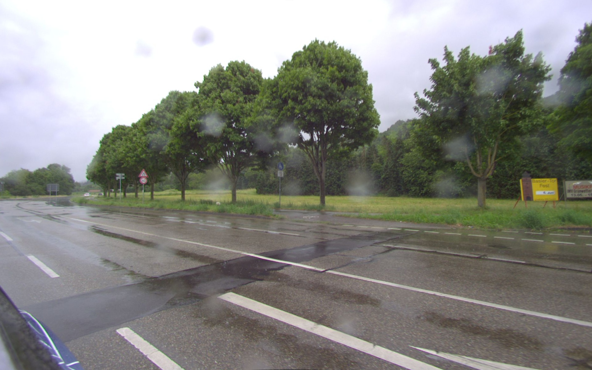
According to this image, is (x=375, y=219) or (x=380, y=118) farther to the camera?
(x=380, y=118)

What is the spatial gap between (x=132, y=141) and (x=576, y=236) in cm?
4180

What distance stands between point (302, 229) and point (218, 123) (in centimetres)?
1402

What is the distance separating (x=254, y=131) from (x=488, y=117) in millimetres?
15282

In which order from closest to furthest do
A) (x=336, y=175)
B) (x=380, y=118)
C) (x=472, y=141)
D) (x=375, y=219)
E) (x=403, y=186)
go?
1. (x=375, y=219)
2. (x=472, y=141)
3. (x=380, y=118)
4. (x=403, y=186)
5. (x=336, y=175)

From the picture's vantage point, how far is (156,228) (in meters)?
12.5

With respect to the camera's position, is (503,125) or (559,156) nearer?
(503,125)

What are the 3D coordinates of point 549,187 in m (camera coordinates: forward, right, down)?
(18.41, 15.43, 0.21)

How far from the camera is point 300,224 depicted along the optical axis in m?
14.3

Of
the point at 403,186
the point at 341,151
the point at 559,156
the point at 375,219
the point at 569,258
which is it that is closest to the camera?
the point at 569,258

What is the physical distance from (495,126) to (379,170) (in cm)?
3498

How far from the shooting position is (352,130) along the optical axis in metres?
18.7

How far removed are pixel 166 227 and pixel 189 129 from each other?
45.5 feet

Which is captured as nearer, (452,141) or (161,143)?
(452,141)

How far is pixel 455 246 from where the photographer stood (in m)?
12.7

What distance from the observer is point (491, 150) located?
1633cm

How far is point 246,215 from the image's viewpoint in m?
17.2

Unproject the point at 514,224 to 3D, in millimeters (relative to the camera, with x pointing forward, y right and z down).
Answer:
(11585, 8387, 1481)

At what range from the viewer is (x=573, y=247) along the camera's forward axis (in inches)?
436

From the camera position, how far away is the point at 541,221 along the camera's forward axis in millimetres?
11146

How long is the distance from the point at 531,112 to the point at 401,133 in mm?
33690

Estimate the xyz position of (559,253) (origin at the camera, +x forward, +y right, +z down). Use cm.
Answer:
(1116, 972, 246)

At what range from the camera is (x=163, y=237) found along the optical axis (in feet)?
32.1
